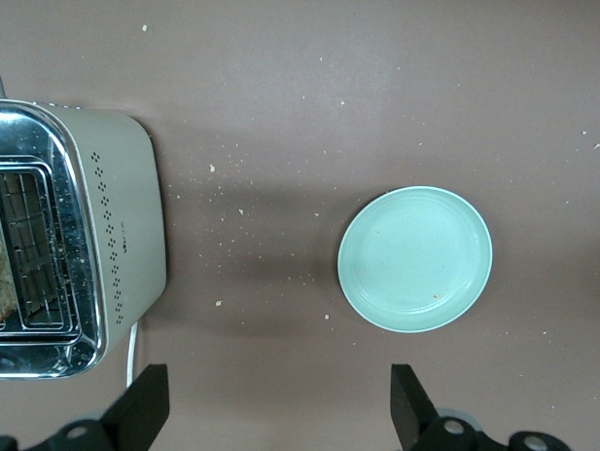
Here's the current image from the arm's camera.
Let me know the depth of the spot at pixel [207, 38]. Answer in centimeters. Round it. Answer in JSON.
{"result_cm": 44}
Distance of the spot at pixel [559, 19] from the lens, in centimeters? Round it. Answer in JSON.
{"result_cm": 43}
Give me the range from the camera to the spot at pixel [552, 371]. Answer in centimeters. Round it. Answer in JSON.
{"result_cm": 55}
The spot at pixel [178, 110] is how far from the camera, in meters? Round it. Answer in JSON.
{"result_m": 0.46}
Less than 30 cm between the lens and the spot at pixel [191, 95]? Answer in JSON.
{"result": false}
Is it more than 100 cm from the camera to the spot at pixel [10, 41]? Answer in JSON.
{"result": false}
